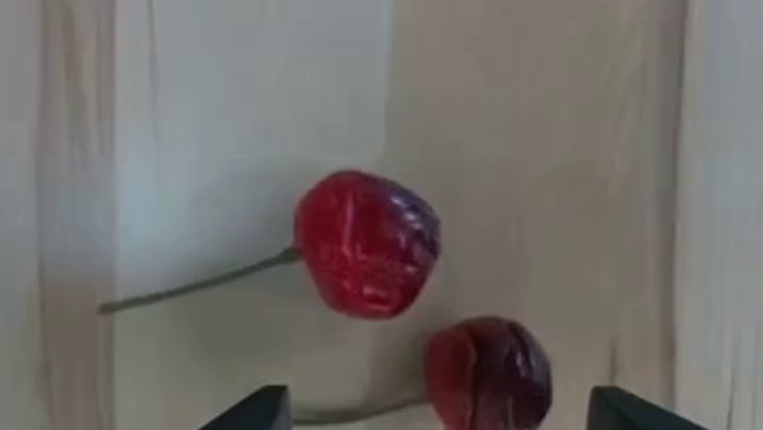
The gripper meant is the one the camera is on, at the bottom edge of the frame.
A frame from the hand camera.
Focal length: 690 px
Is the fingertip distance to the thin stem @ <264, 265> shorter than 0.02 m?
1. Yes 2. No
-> 2
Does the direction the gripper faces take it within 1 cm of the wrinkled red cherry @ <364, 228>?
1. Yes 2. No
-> 2
